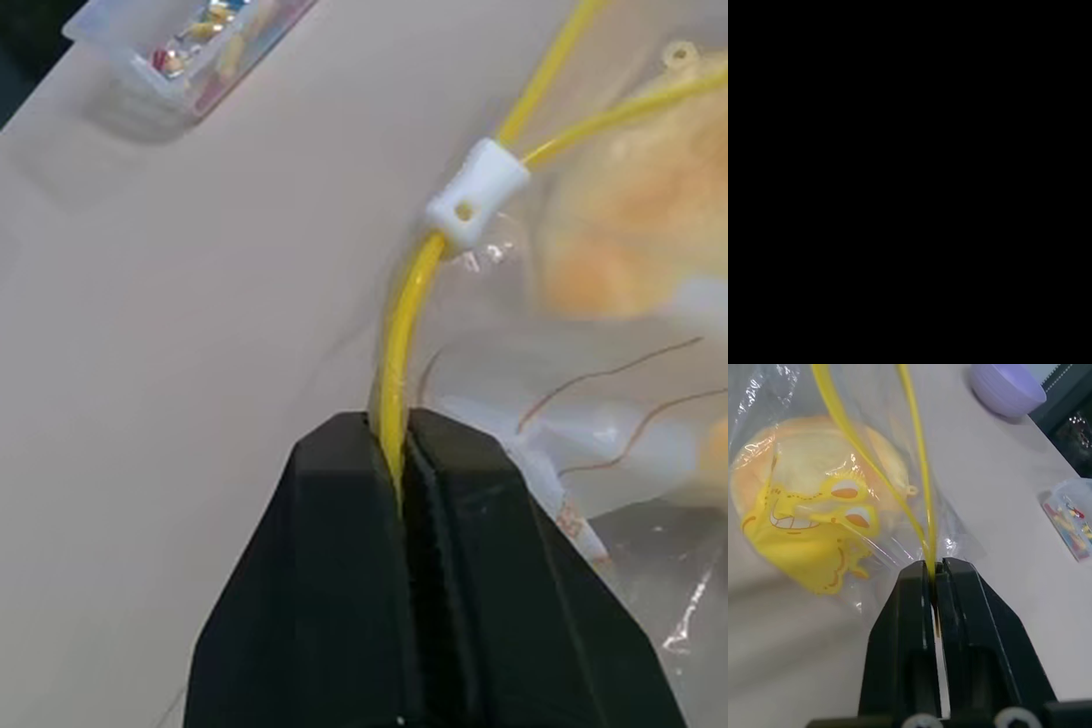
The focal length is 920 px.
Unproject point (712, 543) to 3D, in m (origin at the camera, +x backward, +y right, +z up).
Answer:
(-0.193, 0.071, -0.037)

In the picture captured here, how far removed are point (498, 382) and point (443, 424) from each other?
0.05m

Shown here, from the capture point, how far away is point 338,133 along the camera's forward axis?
350 mm

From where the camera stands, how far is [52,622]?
0.901 ft

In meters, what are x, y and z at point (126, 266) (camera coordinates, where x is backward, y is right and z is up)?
(-0.377, -0.099, 0.040)

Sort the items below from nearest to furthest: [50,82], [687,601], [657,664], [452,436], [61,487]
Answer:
[657,664]
[452,436]
[687,601]
[61,487]
[50,82]

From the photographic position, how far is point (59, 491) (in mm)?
310

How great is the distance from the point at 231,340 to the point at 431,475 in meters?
0.23

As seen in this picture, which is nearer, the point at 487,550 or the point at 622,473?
the point at 487,550

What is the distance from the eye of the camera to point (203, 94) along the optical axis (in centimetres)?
41.5

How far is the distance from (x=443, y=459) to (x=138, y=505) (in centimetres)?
21.9

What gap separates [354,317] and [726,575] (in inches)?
5.25

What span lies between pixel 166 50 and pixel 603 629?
0.45 metres

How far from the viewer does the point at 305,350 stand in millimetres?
286

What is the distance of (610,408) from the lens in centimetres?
14.3

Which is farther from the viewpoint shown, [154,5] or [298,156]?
[154,5]

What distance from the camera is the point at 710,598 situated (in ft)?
0.61

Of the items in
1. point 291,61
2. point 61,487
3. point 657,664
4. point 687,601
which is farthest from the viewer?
point 291,61

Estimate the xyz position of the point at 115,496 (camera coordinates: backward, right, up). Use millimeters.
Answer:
(-293, -80, -43)

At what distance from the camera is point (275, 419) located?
0.28 m

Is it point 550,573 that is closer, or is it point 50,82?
point 550,573

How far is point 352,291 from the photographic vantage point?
0.29 meters
